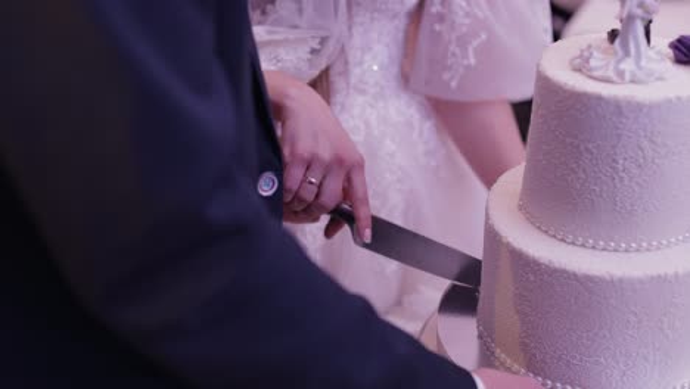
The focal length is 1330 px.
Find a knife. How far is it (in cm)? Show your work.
Position in the image: (415, 249)
Endpoints: (330, 214), (479, 277)
Span in the image = √((479 − 330)² + (277 − 214)²) = 162 px
True span ≈ 17.0 cm
Distance = focal length × true span ÷ span in the image = 1330 × 17.0 ÷ 162 = 139.6 cm
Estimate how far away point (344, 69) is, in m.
1.754
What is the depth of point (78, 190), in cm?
87.7
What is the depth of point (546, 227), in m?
1.261
